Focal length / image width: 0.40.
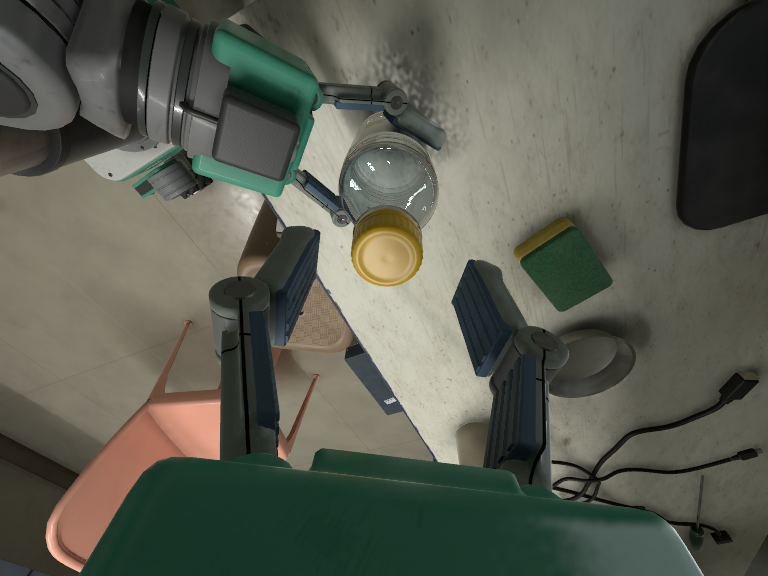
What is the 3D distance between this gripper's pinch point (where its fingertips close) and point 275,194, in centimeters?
11.7

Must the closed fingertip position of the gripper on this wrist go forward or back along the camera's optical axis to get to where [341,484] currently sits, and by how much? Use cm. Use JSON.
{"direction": "back", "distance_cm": 8.6}

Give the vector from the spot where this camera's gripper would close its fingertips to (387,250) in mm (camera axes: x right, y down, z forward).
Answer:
(-1, -13, 10)

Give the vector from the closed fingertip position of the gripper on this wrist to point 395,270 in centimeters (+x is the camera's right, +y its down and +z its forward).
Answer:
(0.3, -0.5, 1.6)

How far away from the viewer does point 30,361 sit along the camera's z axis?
1.634 metres

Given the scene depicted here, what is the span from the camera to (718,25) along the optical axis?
0.255 metres

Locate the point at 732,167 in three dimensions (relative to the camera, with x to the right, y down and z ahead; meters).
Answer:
(0.328, -0.114, 0.311)

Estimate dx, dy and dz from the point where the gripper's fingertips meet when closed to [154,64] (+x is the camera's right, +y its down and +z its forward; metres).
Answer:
(-0.103, -0.095, 0.017)

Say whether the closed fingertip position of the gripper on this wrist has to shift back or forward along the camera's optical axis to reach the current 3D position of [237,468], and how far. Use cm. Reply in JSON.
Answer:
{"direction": "back", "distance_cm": 8.7}

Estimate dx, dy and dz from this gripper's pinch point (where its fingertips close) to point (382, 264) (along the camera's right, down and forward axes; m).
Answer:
(-0.003, -0.008, 0.014)

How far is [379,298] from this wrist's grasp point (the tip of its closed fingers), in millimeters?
295

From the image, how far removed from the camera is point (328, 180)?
0.337 metres

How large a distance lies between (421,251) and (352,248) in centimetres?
2.9

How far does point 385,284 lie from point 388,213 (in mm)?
31

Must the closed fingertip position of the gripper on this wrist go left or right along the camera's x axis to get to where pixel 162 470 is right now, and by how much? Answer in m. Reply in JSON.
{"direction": "left", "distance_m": 0.028}

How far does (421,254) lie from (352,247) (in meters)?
0.029

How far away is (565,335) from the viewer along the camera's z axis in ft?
1.456

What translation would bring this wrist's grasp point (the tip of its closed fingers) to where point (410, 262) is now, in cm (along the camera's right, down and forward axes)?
(0.9, -0.8, 1.3)

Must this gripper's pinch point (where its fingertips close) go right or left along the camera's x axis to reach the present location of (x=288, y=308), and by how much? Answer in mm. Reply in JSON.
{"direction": "left", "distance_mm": 30}

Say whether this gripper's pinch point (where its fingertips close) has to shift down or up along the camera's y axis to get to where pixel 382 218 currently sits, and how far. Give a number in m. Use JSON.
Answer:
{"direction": "up", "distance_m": 0.026}
